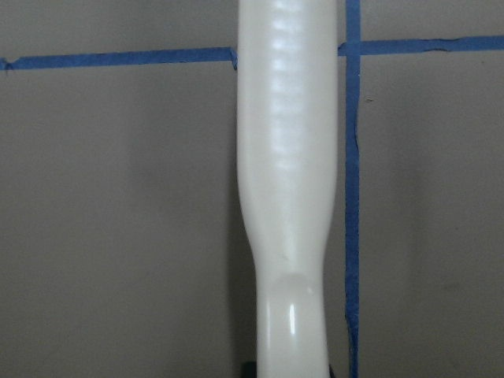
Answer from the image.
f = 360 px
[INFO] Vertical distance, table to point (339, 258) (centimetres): 0.0
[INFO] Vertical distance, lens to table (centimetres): 27.2
